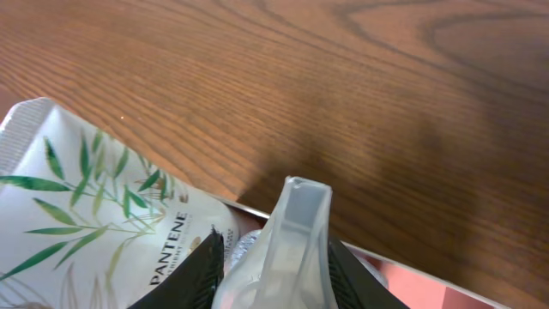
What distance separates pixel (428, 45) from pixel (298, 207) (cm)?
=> approx. 25.1 cm
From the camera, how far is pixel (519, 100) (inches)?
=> approx. 9.3 in
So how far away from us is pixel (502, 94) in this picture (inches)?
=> approx. 9.4 in
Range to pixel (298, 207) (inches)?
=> approx. 4.2 in
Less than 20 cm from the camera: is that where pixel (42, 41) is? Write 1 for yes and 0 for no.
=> 0
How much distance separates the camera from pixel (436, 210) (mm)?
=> approx. 227 mm
